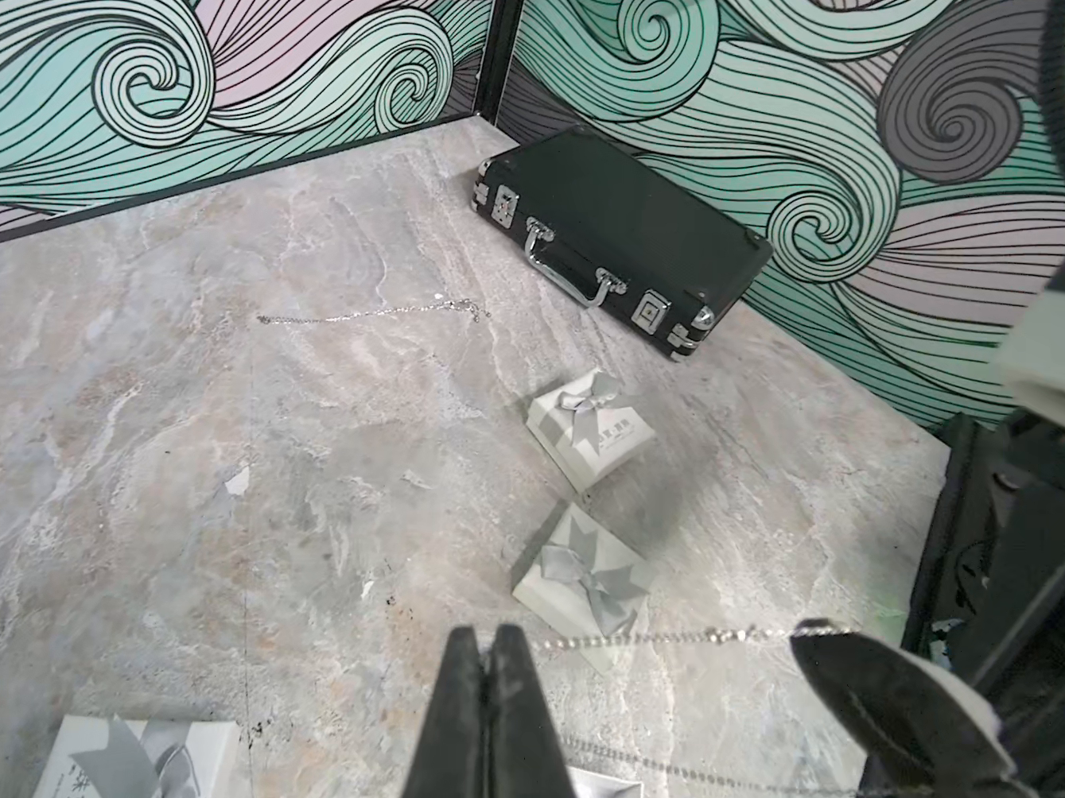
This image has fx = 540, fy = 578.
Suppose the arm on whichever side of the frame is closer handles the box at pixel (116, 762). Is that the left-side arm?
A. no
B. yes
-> B. yes
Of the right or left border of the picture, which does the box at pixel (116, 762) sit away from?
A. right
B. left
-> A. right
